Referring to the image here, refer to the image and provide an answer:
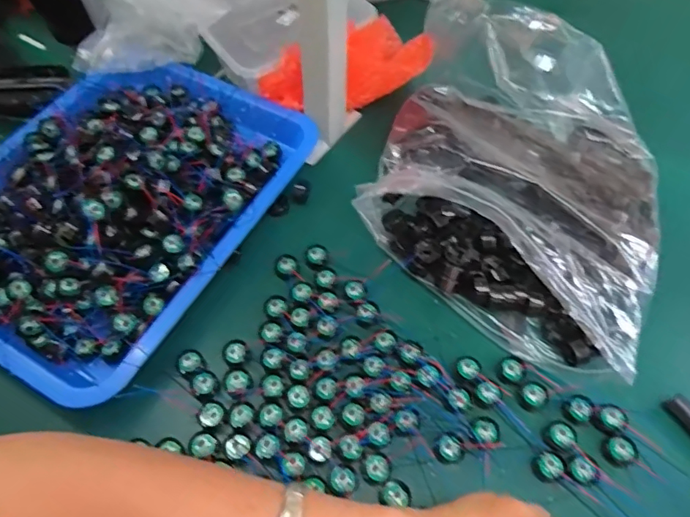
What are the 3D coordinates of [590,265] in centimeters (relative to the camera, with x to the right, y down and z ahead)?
(18.9, 0.5, 41.3)

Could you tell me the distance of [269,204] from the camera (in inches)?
18.37

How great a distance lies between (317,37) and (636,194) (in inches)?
12.22

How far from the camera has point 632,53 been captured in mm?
908

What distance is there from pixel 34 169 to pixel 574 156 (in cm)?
49.0

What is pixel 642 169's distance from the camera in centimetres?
49.2

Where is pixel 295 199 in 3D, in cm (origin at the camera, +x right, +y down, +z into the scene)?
(-4.8, -5.8, 50.6)

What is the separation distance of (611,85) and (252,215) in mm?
369

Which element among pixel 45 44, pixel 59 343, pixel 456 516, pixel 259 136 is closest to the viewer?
pixel 456 516

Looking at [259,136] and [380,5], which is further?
[380,5]

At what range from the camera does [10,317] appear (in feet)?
1.30

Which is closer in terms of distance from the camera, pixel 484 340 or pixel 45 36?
pixel 484 340

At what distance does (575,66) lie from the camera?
0.50 meters

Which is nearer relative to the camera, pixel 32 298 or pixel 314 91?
pixel 32 298

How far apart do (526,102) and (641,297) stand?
19.6 cm

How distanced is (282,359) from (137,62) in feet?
1.09

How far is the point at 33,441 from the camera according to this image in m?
0.27

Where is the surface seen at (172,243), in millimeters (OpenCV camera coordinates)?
(-143, -13, 430)

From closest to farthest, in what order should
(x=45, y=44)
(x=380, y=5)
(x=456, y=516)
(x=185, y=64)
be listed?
(x=456, y=516) < (x=185, y=64) < (x=45, y=44) < (x=380, y=5)

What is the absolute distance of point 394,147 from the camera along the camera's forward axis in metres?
0.50

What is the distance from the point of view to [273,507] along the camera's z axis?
258 millimetres

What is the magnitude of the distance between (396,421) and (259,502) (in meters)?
0.15

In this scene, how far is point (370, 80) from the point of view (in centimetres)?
51.4
